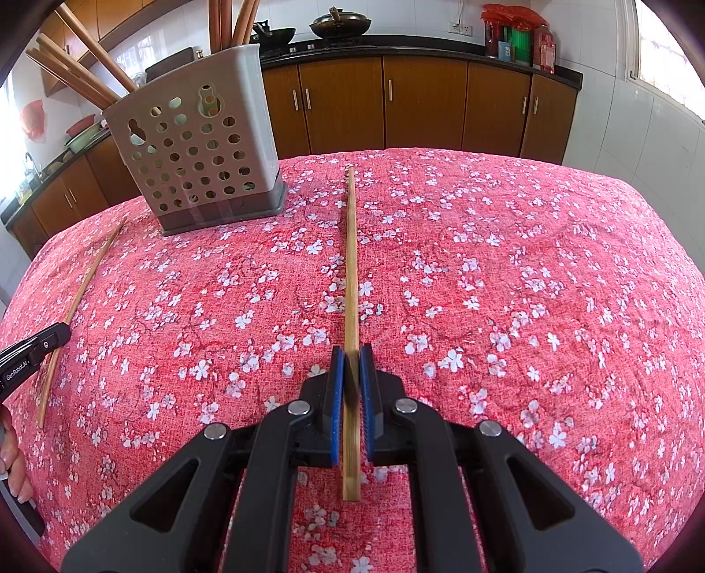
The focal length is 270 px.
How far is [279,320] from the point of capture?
0.491 ft

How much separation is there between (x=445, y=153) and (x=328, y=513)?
1.164ft

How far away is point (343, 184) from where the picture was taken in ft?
0.807

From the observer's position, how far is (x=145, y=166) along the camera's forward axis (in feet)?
0.542

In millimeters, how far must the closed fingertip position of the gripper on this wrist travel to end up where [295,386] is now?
31

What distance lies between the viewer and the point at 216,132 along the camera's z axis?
0.519ft

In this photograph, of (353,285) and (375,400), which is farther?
(353,285)

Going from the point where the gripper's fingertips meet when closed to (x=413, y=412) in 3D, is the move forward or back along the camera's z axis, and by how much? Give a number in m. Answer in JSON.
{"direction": "back", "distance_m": 0.055}

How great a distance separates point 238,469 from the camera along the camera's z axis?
6.2cm

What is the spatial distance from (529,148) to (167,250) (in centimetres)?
175.5

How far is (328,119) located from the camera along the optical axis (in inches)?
45.23

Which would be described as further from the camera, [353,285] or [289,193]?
[289,193]

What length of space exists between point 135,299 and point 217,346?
0.339ft

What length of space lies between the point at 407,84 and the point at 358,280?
1295mm

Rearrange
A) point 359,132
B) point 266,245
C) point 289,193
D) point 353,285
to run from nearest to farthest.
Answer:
point 353,285 → point 266,245 → point 289,193 → point 359,132

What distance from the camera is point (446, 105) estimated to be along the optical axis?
1.078 meters

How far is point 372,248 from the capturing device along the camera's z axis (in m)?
0.185

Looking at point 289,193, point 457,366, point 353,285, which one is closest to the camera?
point 457,366

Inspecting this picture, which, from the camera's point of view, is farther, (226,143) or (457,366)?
(226,143)

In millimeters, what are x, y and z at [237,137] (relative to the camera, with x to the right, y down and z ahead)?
(-84, -110, 167)

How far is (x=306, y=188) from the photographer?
0.246 metres

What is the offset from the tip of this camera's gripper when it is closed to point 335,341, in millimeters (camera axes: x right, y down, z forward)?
(-10, -8, 10)

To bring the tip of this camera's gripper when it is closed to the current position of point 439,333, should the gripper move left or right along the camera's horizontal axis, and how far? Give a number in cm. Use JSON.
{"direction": "right", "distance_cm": 4.5}

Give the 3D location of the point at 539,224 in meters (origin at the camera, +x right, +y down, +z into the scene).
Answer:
(0.168, -0.055, 0.197)

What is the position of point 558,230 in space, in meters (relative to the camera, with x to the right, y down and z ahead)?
(0.188, -0.051, 0.192)

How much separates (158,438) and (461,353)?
170 mm

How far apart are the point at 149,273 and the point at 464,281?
0.804 feet
